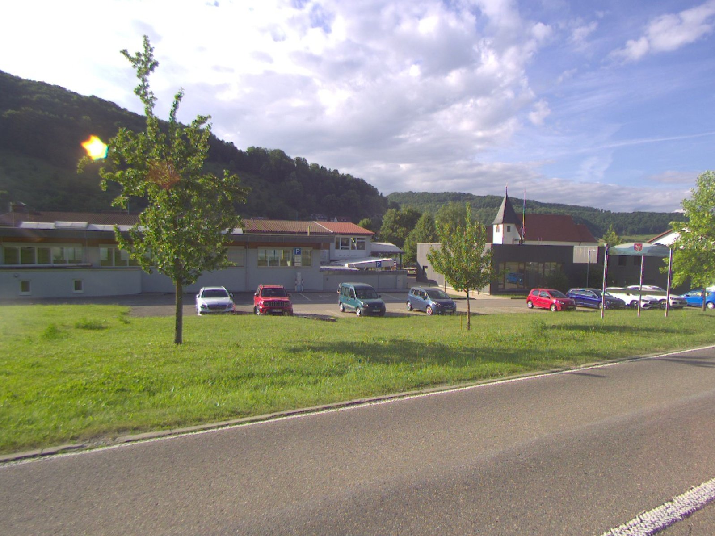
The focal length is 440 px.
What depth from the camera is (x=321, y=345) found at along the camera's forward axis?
9925mm

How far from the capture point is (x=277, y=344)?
971 centimetres

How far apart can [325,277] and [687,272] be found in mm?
26935

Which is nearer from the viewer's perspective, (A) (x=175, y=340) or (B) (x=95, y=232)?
(A) (x=175, y=340)

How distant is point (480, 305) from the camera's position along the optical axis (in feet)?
102

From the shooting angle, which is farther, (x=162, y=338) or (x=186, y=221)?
(x=162, y=338)

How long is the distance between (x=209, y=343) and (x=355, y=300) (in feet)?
49.7

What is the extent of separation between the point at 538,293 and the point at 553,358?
26255 mm

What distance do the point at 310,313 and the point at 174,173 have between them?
1229 cm

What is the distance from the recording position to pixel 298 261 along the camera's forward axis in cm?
3922

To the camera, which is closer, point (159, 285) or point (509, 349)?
point (509, 349)

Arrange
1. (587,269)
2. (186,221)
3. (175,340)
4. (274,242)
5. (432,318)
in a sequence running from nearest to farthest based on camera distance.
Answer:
(186,221), (175,340), (432,318), (274,242), (587,269)

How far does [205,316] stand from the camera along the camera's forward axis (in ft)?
56.3

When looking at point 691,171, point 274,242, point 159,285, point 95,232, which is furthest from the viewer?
point 274,242

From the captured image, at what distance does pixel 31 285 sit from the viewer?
99.8 ft

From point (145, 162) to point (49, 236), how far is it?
29.0 meters

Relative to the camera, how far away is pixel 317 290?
38.0 m

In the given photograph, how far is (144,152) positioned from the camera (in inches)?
410

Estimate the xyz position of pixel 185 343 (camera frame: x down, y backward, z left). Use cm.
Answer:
(168, -1007, 397)

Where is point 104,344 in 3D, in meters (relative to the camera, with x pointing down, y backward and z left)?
(1.72, -10.17, 5.89)

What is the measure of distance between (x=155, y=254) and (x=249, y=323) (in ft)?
16.9

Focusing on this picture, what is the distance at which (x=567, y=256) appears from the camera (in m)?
48.3

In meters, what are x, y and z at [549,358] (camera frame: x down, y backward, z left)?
(1.51, -7.65, -3.34)
